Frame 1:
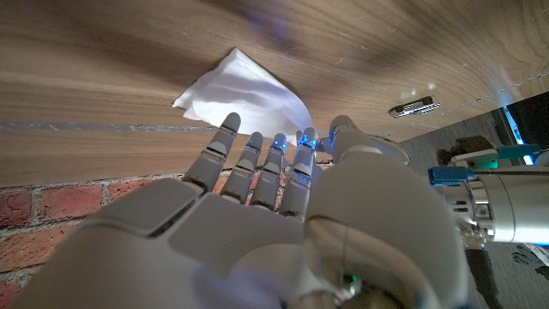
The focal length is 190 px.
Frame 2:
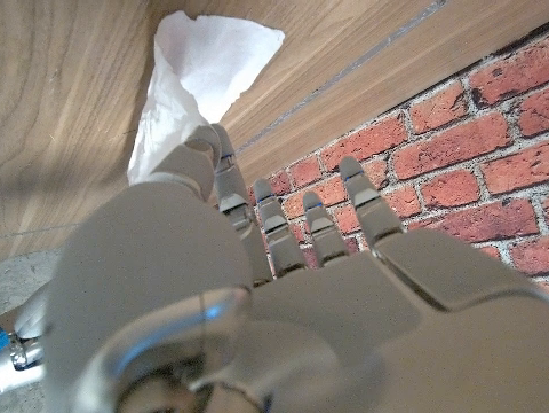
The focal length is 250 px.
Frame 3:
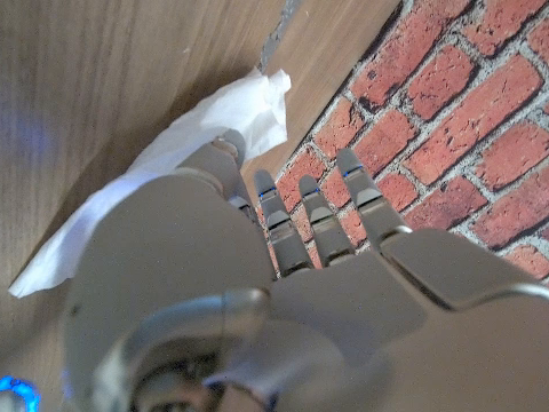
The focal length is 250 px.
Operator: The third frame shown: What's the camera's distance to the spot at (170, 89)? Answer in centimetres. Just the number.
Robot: 14.8
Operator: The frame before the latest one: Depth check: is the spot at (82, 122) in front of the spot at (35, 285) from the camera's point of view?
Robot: yes
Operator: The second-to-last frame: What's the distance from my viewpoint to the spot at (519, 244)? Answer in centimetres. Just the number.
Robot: 45.2
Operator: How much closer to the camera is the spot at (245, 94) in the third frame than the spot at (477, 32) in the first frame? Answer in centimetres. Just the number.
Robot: 3.7
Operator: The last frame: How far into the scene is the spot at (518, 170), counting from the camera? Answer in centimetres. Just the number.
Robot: 36.7
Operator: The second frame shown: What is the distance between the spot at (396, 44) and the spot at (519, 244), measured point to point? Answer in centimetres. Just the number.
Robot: 39.3
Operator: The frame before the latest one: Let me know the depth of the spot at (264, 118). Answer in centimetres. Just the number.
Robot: 36.2
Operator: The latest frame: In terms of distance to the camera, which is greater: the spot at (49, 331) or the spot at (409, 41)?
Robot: spot at (409, 41)
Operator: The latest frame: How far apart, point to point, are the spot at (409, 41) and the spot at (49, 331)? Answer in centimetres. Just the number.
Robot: 54.1
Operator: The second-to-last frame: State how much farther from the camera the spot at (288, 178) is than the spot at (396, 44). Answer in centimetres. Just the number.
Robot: 40.4
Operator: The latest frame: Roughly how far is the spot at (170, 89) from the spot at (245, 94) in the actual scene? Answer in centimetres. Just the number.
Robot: 4.3
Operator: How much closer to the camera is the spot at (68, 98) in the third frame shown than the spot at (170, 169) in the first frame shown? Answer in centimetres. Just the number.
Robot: 32.9
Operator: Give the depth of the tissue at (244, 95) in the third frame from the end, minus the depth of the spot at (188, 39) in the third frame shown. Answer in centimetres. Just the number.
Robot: 5.9
